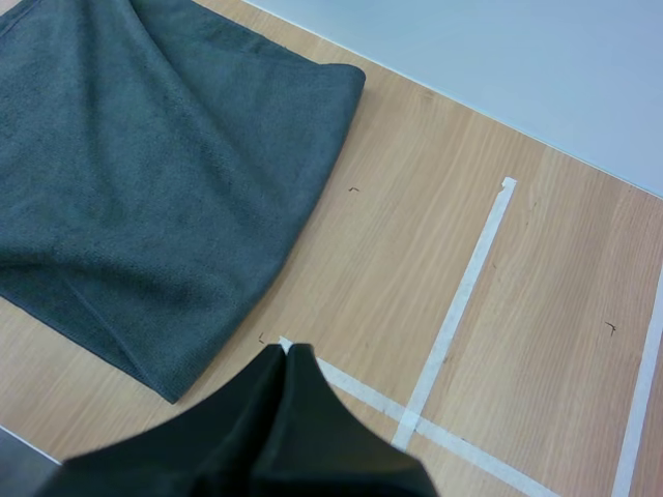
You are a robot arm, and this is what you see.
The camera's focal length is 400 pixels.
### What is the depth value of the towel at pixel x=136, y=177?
~355mm

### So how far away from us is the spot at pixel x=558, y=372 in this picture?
~330mm

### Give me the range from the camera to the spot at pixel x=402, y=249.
~357mm

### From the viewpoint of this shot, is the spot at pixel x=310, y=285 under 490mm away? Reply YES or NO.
YES

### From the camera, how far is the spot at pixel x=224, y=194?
~356mm

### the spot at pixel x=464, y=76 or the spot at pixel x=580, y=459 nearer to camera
the spot at pixel x=580, y=459

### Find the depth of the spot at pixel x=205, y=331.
~309mm

